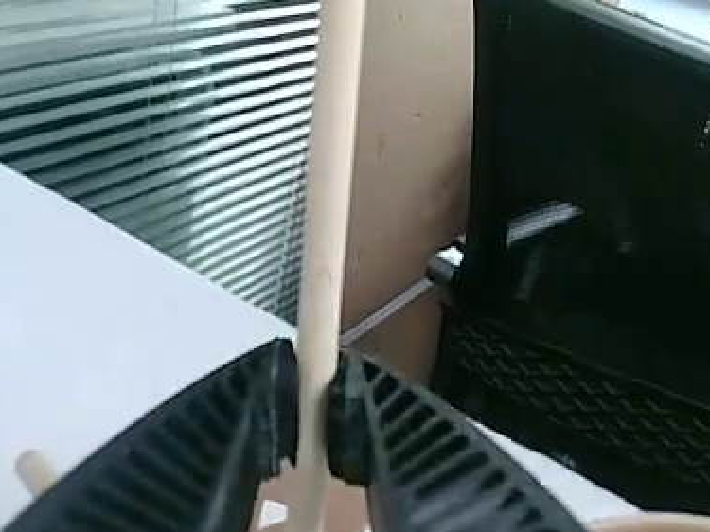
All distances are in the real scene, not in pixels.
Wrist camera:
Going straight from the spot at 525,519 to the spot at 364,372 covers 3.8 centimeters.
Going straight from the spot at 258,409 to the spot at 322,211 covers 2.9 centimeters.
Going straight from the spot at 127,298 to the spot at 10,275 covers 6.7 centimeters.
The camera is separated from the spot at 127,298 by 48.8 centimeters.
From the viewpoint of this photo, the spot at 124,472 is 10.0 centimeters away.
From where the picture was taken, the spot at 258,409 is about 11.6 centimeters away.
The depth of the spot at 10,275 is 48.5 centimeters.
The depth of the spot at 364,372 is 12.6 centimeters.
